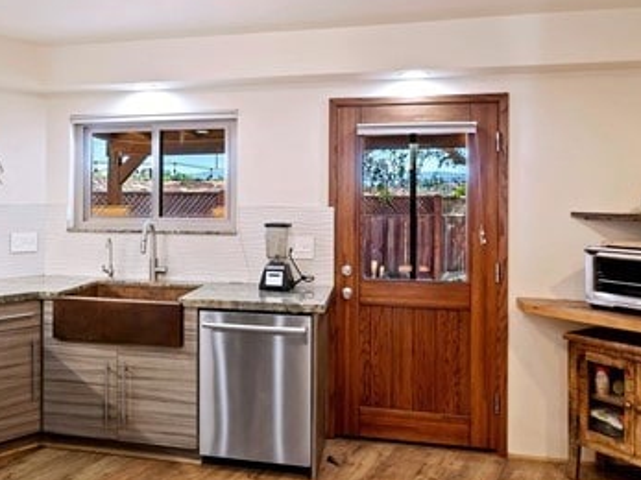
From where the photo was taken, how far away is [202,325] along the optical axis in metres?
3.36

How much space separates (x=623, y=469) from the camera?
3.76 metres

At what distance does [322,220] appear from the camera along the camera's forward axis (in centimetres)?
392

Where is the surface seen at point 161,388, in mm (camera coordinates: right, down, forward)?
(-852, 789, 3424)

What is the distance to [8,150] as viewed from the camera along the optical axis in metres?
3.83

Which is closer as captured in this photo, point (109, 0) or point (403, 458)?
point (109, 0)

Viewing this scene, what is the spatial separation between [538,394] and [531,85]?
1.69 meters

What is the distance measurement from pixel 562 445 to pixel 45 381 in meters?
2.84

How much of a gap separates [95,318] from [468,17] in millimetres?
2537

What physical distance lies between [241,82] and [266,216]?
830 mm

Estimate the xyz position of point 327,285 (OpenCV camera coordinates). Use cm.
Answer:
(3, 26, 391)

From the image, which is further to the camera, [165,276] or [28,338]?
[165,276]

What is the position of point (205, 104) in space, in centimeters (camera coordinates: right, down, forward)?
(-71, -85, 392)

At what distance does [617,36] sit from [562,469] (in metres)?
2.25

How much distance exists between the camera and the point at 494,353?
12.7ft

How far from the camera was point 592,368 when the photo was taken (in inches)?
140

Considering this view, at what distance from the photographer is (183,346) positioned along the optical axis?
3388 mm

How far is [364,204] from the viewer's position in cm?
392

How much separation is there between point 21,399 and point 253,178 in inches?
71.9

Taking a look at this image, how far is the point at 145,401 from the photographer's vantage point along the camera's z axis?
343 centimetres
